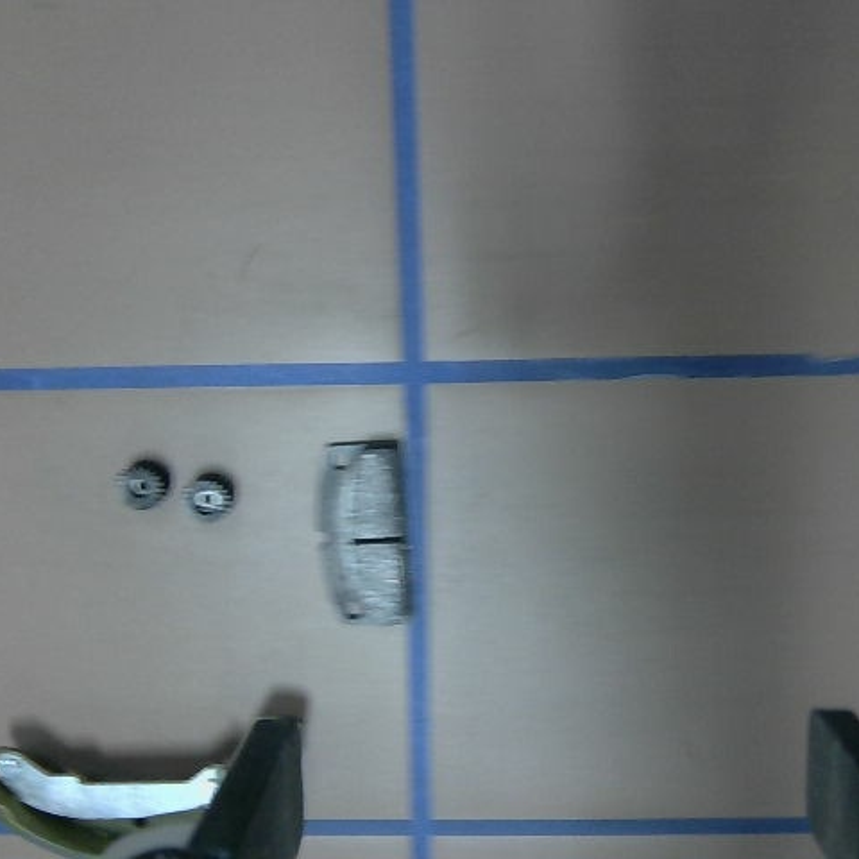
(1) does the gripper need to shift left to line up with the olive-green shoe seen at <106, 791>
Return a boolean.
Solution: true
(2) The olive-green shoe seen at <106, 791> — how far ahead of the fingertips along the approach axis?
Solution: 9.5 in
